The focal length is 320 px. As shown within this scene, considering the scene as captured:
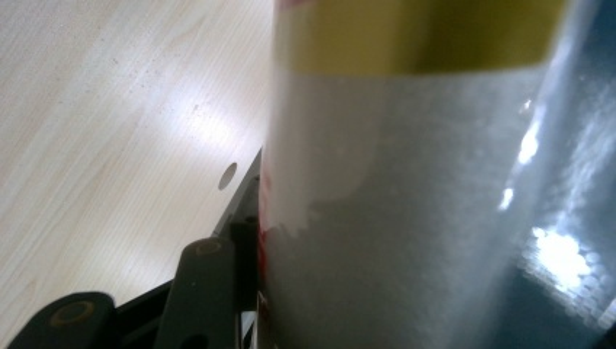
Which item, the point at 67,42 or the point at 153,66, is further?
the point at 153,66

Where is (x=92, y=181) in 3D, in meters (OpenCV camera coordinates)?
(-0.131, 0.004, 0.192)

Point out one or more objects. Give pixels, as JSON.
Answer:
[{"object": "bag", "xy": [406, 181]}]

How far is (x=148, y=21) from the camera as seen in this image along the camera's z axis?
178 millimetres

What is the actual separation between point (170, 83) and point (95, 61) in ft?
0.187

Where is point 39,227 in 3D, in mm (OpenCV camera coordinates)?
(-148, 29, 173)

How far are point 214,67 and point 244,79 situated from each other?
53 mm

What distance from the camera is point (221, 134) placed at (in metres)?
0.308

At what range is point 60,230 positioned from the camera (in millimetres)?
186

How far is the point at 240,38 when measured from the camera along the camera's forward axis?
26.6cm

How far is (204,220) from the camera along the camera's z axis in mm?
355

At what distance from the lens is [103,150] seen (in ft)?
0.620

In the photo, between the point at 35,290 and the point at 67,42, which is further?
the point at 35,290

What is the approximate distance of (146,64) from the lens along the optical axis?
19.0cm

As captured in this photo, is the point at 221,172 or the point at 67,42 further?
the point at 221,172

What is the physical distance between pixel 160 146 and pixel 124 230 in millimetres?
70

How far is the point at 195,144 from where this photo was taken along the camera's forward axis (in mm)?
275

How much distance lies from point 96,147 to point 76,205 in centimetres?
3.8
